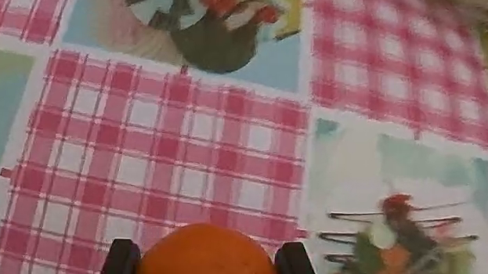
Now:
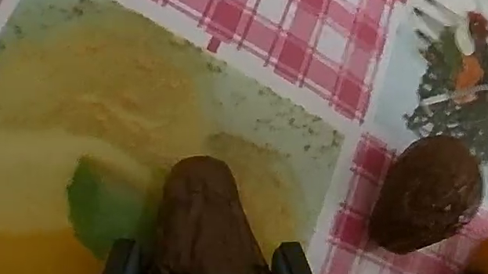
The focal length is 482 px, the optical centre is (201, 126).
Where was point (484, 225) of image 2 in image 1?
out of view
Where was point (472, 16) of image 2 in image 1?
[387, 203]
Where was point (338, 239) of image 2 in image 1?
out of view
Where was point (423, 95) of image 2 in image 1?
out of view
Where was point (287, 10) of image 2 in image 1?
out of view
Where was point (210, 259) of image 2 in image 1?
out of view
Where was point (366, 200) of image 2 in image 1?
out of view
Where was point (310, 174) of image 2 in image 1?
out of view
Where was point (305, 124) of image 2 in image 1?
out of view
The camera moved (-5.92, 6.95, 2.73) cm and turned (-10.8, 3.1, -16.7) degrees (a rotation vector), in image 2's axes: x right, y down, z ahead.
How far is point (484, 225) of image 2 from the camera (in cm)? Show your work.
Same point in image 1: out of view, so can't triangulate
Depth ≈ 17.9 cm
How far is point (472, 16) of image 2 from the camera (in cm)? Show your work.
Same point in image 1: (387, 203)
Lens distortion: too large to triangulate
Depth ≈ 19.6 cm
